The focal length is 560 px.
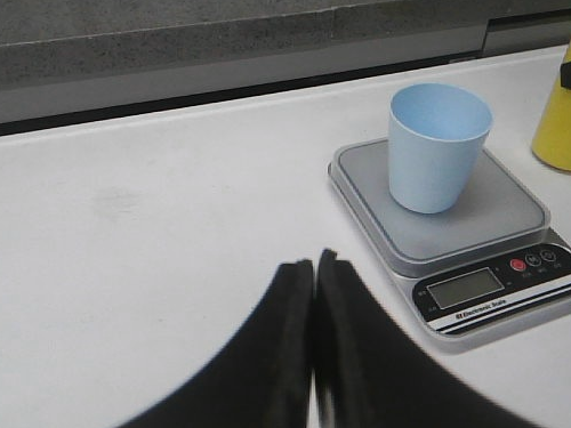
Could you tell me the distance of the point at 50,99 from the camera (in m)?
0.57

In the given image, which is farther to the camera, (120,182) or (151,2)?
(151,2)

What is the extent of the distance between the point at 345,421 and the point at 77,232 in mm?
440

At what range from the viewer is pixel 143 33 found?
21.06 inches

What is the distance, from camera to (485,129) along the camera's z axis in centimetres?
39.5

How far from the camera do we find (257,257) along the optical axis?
18.01 inches

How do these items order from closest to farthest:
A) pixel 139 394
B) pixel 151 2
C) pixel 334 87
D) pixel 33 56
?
pixel 139 394 → pixel 33 56 → pixel 151 2 → pixel 334 87

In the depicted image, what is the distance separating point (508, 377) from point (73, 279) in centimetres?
32.2

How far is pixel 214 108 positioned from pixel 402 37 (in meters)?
0.24

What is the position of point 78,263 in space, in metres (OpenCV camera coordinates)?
(-0.161, 0.037, 0.453)

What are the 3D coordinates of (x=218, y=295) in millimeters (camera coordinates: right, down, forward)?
(-50, 60, 431)

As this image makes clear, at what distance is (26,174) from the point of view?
0.53 metres

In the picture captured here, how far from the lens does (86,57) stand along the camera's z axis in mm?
534

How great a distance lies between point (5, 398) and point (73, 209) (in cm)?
17.1

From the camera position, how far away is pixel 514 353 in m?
0.40

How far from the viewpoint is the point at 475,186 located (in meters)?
0.47

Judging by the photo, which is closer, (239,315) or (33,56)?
(239,315)

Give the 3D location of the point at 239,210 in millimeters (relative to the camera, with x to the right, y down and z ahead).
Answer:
(-41, -3, 496)

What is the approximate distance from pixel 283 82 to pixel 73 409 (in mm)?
406

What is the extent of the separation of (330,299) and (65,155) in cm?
49.9

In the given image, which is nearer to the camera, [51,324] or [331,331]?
[331,331]

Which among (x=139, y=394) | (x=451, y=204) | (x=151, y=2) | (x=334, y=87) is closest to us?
(x=139, y=394)

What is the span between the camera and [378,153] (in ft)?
1.63
